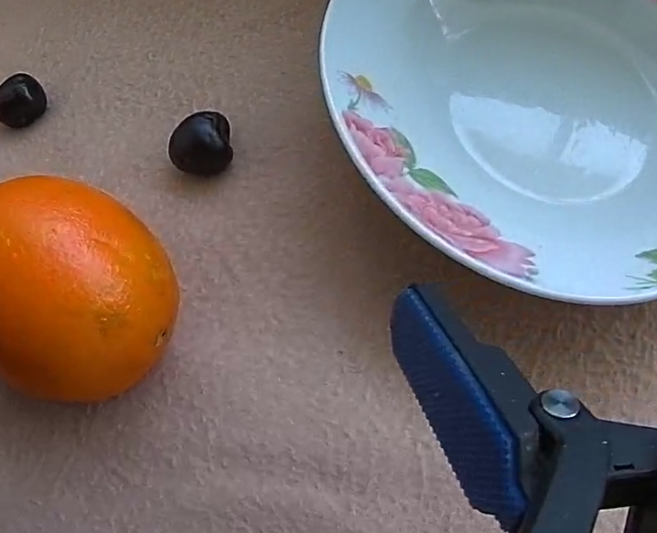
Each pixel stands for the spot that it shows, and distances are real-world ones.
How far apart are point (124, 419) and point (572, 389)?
137 mm

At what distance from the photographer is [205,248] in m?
0.191

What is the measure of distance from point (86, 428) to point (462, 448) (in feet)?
0.405

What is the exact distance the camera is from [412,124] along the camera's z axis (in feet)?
0.608

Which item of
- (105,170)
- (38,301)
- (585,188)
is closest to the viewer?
(38,301)

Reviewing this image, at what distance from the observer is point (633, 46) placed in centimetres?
19.9

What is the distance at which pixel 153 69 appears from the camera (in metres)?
0.224

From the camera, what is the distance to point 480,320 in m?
0.173

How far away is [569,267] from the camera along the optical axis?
15.2 cm

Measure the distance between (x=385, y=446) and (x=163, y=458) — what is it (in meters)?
0.065

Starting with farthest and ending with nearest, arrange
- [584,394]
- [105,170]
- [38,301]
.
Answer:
[105,170], [584,394], [38,301]

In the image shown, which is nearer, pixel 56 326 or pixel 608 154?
pixel 56 326

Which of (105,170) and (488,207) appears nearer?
(488,207)

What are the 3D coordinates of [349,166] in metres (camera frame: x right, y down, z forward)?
(0.008, -0.035, 0.199)

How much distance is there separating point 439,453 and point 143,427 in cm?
8.8

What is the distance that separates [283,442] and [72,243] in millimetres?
82

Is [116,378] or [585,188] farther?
[585,188]

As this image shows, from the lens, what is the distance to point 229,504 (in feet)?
0.503

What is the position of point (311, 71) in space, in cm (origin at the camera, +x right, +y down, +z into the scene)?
(-0.5, -7.7, 21.7)

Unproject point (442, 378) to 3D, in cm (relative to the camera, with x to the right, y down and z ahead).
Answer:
(2.1, 2.0, 9.8)

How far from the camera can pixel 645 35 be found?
0.196 metres

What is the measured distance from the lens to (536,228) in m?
0.168

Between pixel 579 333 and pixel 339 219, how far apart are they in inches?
3.55
